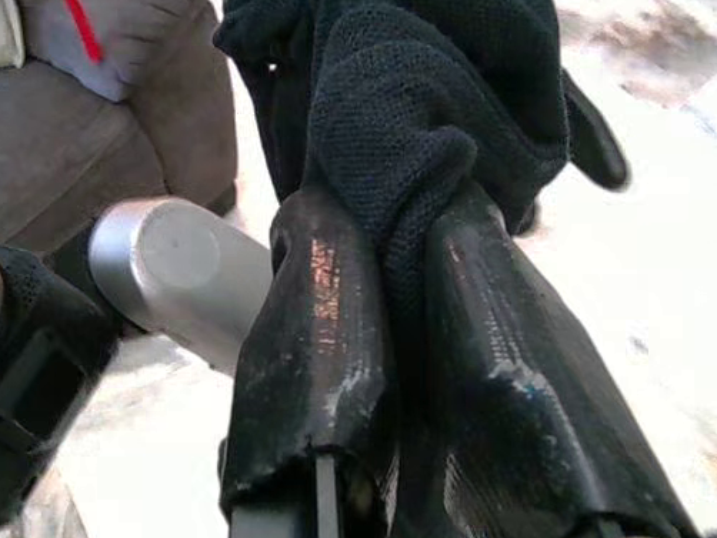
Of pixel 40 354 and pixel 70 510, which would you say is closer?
pixel 40 354

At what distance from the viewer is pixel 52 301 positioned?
11.26 inches

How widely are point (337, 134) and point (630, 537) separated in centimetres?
5.9

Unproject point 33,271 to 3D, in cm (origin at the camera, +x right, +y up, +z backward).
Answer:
(-16.7, -0.1, -28.6)

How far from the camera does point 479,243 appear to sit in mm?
67

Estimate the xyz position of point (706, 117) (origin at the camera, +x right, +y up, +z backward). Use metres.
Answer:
(0.735, 0.322, -1.236)

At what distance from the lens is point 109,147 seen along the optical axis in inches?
31.52

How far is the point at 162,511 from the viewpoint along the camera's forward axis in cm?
87.3

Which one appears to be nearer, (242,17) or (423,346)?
(423,346)

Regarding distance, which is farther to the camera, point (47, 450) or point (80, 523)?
point (80, 523)

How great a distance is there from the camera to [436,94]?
3.20 inches

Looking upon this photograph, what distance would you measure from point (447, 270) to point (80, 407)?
11.87 inches

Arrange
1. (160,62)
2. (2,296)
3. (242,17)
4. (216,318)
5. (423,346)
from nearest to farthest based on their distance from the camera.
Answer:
(423,346) < (242,17) < (2,296) < (216,318) < (160,62)

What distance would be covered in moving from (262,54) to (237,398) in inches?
3.29

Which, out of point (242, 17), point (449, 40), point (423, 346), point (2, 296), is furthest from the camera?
point (2, 296)

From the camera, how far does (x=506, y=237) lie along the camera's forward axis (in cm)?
7.0

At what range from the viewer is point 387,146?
0.241 ft

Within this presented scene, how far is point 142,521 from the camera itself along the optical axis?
0.869 metres

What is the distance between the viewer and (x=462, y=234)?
68mm

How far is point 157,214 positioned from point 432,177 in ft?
0.962

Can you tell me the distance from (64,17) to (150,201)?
22.46 inches

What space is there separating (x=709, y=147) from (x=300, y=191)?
53.09 inches

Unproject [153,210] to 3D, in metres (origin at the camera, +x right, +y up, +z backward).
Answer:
(-0.122, 0.035, -0.335)
